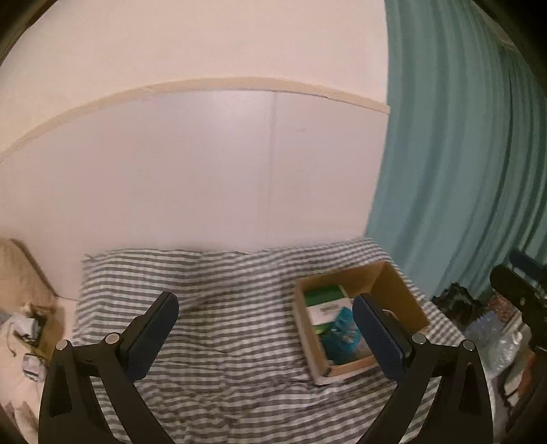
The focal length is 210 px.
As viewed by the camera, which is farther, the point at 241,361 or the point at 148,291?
the point at 148,291

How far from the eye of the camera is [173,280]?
0.457 meters

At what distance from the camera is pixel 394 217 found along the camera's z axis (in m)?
0.751

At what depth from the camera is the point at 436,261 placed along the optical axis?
895 mm

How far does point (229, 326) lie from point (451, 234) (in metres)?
1.114

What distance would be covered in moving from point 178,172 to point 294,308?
1.246 feet

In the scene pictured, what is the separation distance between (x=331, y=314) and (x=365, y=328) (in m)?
0.273

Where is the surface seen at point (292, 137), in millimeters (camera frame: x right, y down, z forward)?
(51, -221, 442)

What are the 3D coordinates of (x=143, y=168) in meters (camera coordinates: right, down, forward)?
(-0.287, -0.149, 0.402)

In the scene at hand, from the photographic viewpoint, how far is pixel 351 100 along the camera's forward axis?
1.357 ft

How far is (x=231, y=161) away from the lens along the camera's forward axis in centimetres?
44.4

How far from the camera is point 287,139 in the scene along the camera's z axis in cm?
44.3

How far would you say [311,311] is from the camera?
0.347 meters

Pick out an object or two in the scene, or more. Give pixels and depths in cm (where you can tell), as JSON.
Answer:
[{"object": "tan headboard", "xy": [21, 270]}, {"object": "green-and-white carton", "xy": [325, 304], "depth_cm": 35.9}, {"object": "teal blister pack", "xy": [344, 328], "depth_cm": 30.5}, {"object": "brown cardboard box", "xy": [400, 290], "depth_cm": 36.3}, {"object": "checked bedcover", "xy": [222, 324], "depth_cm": 41.3}, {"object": "teal curtain", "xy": [462, 154]}]

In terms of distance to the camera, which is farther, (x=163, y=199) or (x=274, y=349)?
(x=163, y=199)

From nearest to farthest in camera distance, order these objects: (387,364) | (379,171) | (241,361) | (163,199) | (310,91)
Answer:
(387,364)
(241,361)
(310,91)
(163,199)
(379,171)

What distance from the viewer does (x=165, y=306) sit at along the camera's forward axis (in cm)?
9.3

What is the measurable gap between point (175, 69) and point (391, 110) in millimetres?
575
